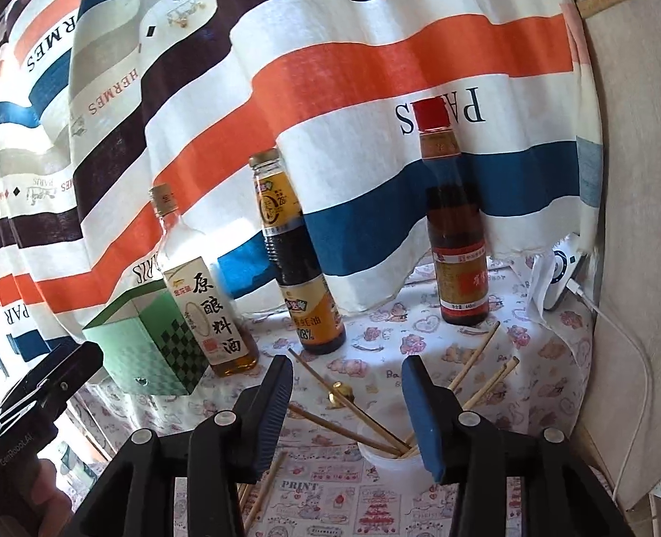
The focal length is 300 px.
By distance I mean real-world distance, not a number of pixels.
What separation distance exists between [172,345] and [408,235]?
320 mm

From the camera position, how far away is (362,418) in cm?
28.8

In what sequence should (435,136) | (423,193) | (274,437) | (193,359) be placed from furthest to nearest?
1. (193,359)
2. (423,193)
3. (435,136)
4. (274,437)

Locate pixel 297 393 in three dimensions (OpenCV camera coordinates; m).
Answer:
(-0.041, 0.151, 0.334)

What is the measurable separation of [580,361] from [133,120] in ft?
2.142

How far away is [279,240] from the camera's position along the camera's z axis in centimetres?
30.4

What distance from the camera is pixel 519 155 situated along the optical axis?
0.217 m

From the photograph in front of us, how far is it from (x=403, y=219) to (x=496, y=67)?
0.597 feet

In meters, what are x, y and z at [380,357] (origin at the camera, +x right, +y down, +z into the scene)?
(0.055, 0.100, 0.317)

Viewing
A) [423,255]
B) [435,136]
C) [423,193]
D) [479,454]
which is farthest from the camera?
[423,255]

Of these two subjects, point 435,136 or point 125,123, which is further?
point 125,123

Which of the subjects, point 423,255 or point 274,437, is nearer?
point 274,437

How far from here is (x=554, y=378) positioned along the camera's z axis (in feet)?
0.933

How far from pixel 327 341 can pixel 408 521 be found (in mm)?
244

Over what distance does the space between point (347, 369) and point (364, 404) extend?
5.4 cm

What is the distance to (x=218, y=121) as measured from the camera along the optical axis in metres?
0.287

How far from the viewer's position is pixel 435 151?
0.264m

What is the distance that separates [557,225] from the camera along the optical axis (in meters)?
0.256

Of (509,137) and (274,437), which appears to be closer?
(274,437)

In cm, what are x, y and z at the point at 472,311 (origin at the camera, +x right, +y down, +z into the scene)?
(16.3, 4.8, 30.7)

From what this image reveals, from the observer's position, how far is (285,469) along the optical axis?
34.8 centimetres

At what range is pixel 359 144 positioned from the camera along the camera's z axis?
0.237m

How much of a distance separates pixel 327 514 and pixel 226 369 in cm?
23.1
